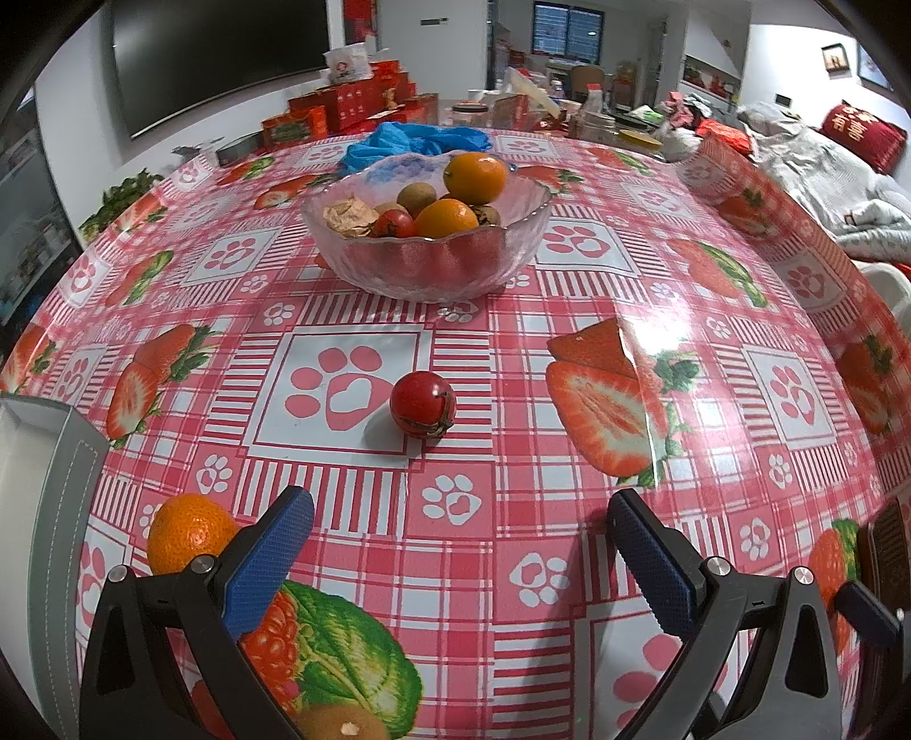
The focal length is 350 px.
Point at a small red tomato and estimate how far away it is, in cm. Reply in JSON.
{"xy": [423, 403], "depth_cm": 11.6}
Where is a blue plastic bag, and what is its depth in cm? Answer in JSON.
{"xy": [416, 143], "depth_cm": 30.5}
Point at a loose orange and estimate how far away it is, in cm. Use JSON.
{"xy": [188, 533], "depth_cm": 7.6}
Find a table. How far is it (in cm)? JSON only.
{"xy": [712, 296], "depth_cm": 18.8}
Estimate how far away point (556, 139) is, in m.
0.38
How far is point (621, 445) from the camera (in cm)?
12.6
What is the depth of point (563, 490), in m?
0.12
